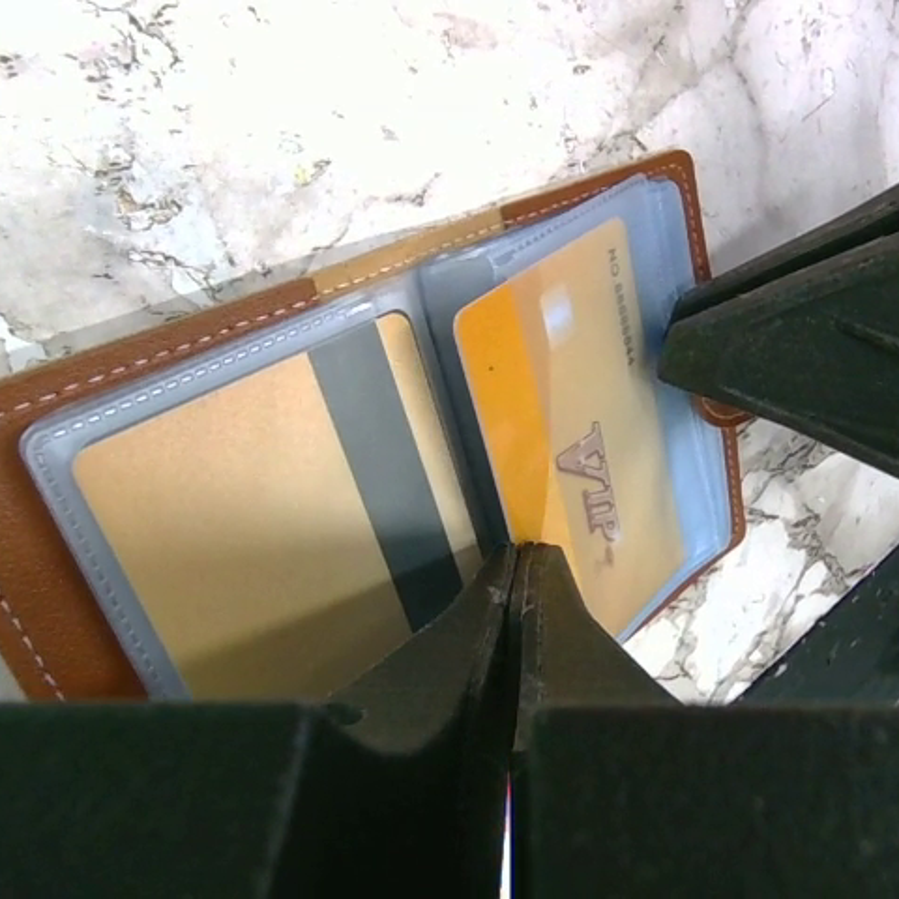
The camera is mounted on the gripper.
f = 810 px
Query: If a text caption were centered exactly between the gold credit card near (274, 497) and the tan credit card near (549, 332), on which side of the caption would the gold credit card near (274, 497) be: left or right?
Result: Left.
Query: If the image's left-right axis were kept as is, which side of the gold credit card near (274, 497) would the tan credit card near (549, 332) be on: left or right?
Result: Right.
